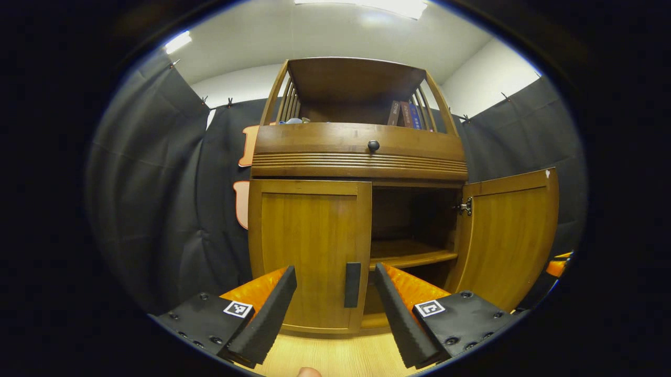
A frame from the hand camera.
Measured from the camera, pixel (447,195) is 43 centimeters away.
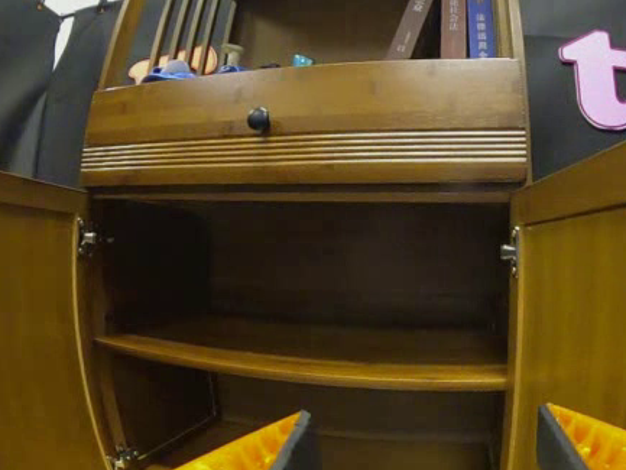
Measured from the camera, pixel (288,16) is 98 centimeters away.
